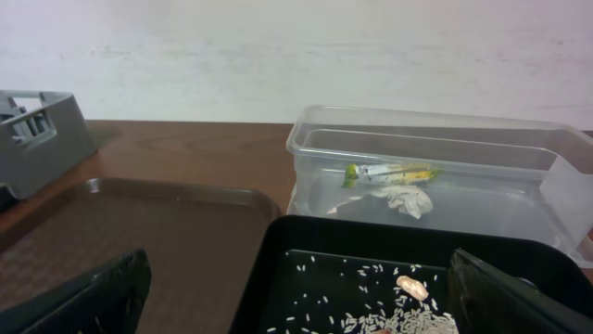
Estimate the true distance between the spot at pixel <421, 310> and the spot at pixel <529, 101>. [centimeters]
As the crow flies, the spot at pixel <421, 310> to the spot at pixel <529, 101> is 51.2 cm.
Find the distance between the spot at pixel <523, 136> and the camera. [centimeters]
From the lens, the spot at pixel <523, 136> is about 36.8 cm away.
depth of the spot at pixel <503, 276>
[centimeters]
The depth at the spot at pixel <503, 276> is 7.4 cm.
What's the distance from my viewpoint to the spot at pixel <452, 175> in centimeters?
From the viewpoint of this photo, the spot at pixel <452, 175> is 36.0 cm away.
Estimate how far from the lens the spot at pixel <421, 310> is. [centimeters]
Seen from the camera, the spot at pixel <421, 310> lies at a depth of 26.0 cm.
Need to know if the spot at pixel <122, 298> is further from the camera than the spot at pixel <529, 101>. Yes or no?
no
